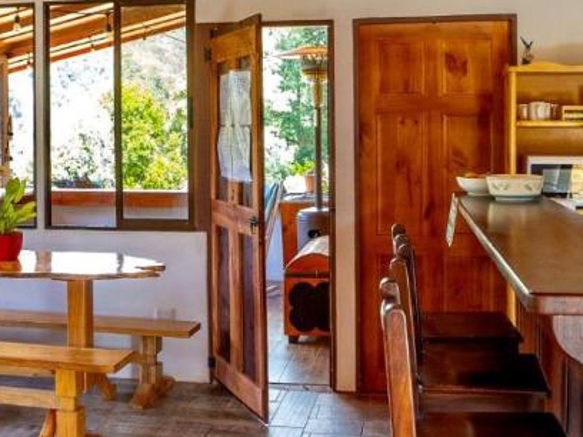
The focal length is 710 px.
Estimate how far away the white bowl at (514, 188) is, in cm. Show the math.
Opposite edges: (487, 187), (542, 187)
Physical size ≈ 20.2 cm
Apparent size = 542 − 487 = 55 px
Depth = focal length × physical size ÷ apparent size = 710 × 20.2 ÷ 55 = 260.8 cm
